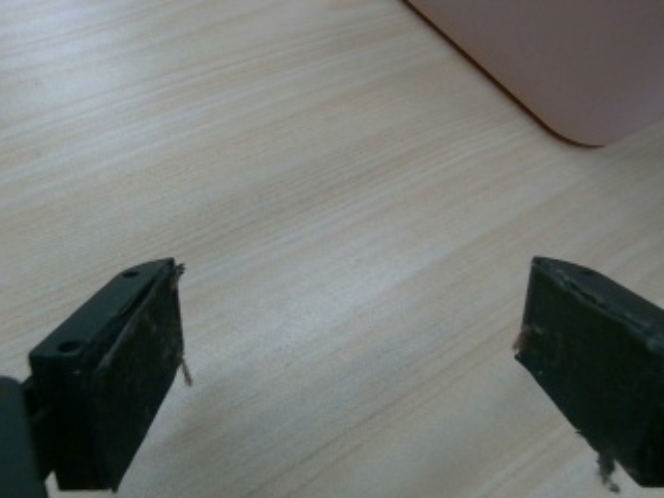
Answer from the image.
| 3D distance between the surface at (306, 48) and the surface at (171, 23) | 6.1 centimeters |
| which nearer the surface at (200, 382) vs the surface at (306, 48) | The surface at (200, 382) |
| closer one (the surface at (453, 54), the surface at (627, 243)) | The surface at (627, 243) |
| the surface at (171, 23) depth (from camera) | 19.6 centimeters |
| the surface at (28, 297) range from camera | 12.4 centimeters |
| the surface at (61, 196) distance from viewpoint | 14.2 centimeters |
| line length the surface at (200, 382) to the surface at (61, 196) | 7.8 centimeters |
